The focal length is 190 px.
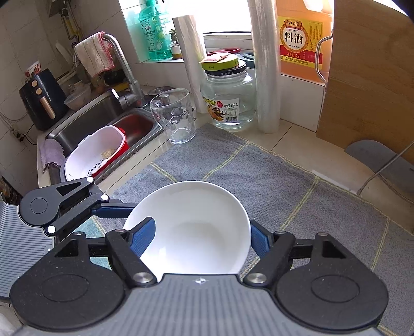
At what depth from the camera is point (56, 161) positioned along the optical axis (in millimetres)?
527

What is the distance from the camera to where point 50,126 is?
2.466 ft

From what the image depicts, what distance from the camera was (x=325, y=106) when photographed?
230 millimetres

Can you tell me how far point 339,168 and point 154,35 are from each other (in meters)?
0.67

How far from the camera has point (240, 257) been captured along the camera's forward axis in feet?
0.39

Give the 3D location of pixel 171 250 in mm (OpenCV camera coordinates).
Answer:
(-25, 61, 153)

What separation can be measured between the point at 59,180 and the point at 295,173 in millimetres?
578

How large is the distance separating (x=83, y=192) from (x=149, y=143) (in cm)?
28.7

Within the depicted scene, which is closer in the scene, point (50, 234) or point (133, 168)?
point (50, 234)

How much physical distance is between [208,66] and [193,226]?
29.0 cm

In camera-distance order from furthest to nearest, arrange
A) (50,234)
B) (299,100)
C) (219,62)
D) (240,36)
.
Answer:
(240,36) > (299,100) > (219,62) > (50,234)

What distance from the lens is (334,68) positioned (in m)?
0.19

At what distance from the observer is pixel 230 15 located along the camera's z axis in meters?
0.41

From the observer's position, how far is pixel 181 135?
385 mm

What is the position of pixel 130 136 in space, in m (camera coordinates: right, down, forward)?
(-0.222, -0.129, 0.570)

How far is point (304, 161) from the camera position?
306 millimetres

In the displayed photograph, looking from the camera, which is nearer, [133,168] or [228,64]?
[228,64]
